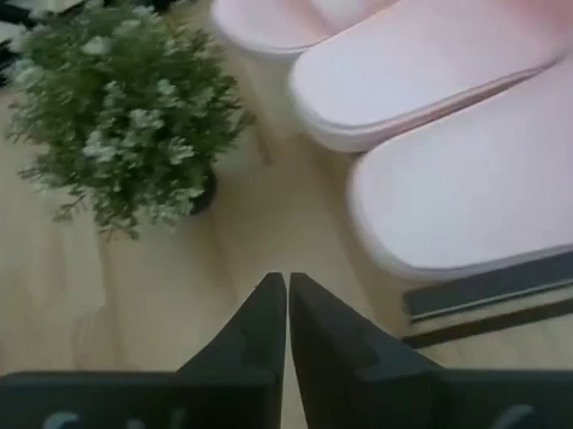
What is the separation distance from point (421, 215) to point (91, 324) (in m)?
0.355

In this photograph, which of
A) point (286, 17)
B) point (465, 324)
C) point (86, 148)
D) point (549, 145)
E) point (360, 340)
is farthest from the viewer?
point (465, 324)

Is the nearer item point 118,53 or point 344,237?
point 118,53

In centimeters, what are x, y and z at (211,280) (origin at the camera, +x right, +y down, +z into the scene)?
(-7.5, 6.6, 38.6)

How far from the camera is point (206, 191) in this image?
1.367ft

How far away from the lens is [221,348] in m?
0.063

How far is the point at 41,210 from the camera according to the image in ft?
1.537

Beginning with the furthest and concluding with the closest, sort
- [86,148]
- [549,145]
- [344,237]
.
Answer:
[344,237] > [86,148] > [549,145]

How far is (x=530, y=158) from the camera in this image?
19.2 centimetres

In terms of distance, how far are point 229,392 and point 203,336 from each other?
0.354m

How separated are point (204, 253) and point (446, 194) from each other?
0.267m

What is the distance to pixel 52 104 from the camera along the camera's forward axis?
9.40 inches

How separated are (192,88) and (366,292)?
0.224 meters

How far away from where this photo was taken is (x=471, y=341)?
32.3 centimetres

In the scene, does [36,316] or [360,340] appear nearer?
[360,340]

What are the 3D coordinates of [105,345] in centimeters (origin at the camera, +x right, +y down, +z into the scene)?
(-18.3, 13.2, 38.1)

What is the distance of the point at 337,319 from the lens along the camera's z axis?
7.8 cm

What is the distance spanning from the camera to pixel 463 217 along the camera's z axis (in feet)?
0.607

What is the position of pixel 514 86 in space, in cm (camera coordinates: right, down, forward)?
(11.8, -6.7, 21.4)

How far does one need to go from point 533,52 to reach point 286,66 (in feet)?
0.460

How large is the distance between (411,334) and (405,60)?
216 mm

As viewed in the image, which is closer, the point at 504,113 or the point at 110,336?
the point at 504,113

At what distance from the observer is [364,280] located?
0.358 metres
